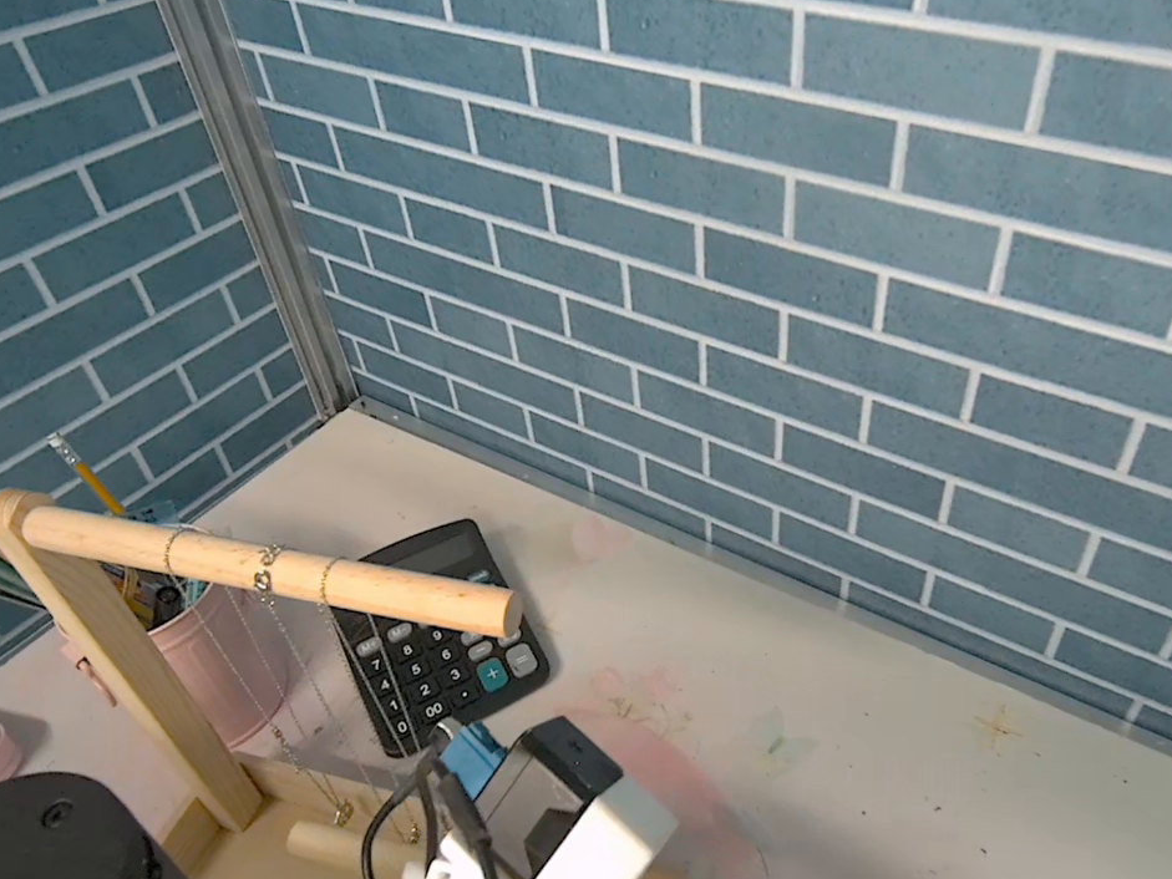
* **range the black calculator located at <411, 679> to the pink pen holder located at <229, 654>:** 114 millimeters
